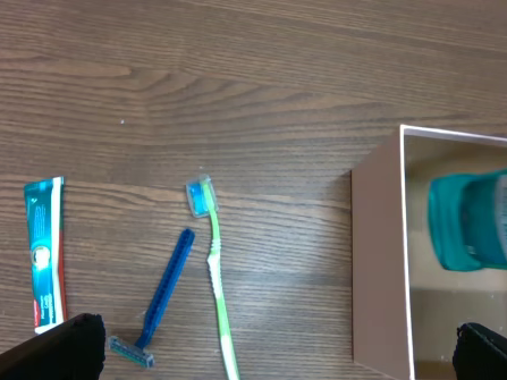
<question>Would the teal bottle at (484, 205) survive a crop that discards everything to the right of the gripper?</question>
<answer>No.</answer>
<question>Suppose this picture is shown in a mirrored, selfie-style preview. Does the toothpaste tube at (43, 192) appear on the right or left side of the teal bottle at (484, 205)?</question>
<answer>Right.</answer>
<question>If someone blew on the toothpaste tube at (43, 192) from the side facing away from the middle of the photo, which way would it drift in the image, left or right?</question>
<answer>Right.</answer>
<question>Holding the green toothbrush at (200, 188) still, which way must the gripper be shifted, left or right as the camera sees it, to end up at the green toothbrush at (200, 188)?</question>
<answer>Left.</answer>
